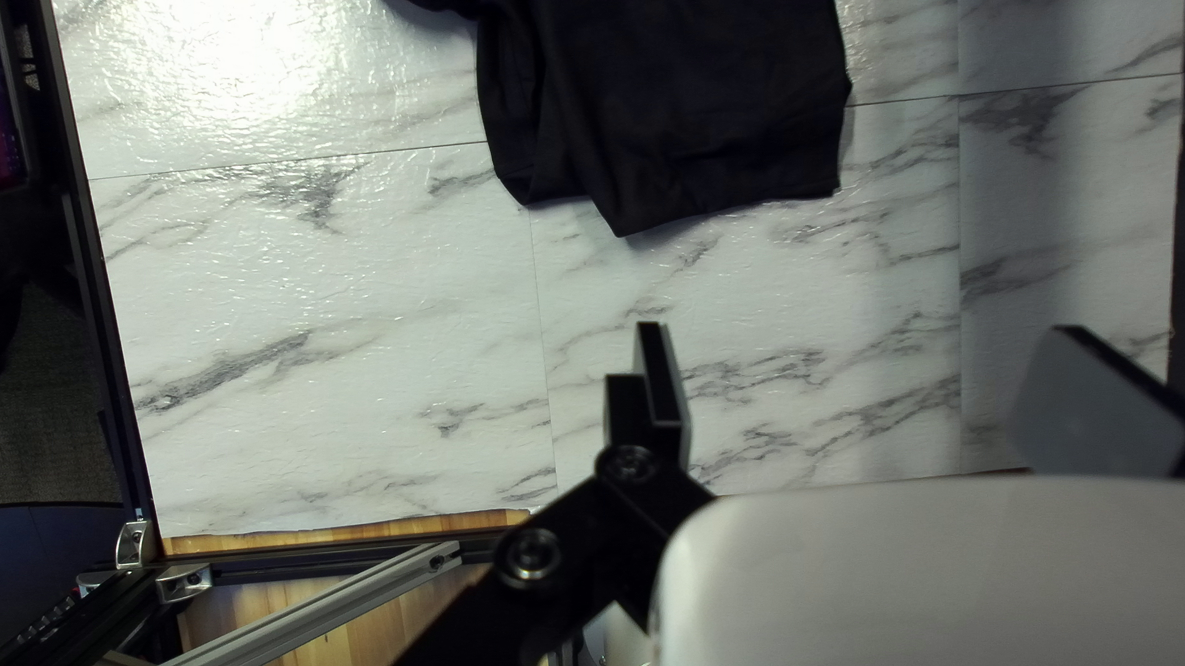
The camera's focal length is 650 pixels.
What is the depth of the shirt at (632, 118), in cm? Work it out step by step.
Actual size ≈ 24.8 cm
Endpoints: (482, 118), (843, 118)
Size in the image = 843 − 482 = 361 px
Depth = focal length × actual size ÷ size in the image = 650 × 24.8 ÷ 361 = 44.7 cm
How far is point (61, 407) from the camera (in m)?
1.400
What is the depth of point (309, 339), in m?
0.475
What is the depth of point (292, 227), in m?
0.462
